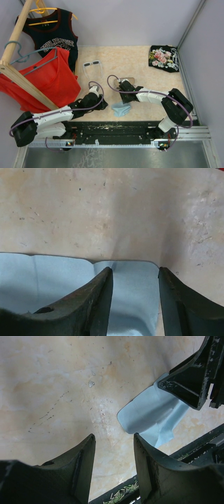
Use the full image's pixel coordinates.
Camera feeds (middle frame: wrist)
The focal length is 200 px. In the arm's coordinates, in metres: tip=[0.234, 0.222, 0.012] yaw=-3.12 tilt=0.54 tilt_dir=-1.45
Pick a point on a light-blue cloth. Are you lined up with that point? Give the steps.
Light-blue cloth: at (38, 273)
Spot straight below the gripper: (136, 269)
Error right in the picture ≈ -0.077 m
Error up in the picture ≈ -0.007 m
Picture right, in the arm's axes = (cos(yaw), sin(yaw)) = (cos(-3.12), sin(-3.12)) = (-1.000, -0.022)
Picture up, in the arm's axes = (-sin(yaw), cos(yaw)) = (0.022, -1.000)
Move = error right · picture right + error up · picture up = -0.077 · (-1.000, -0.022) + (-0.007) · (0.022, -1.000) = (0.077, 0.009) m
Target = tip + move = (0.234, 0.222) + (0.077, 0.009) = (0.311, 0.231) m
Length of the move = √(0.077² + 0.009²) = 0.078 m
Lined up (within 0.02 m)? 0.078 ≥ 0.02, so no
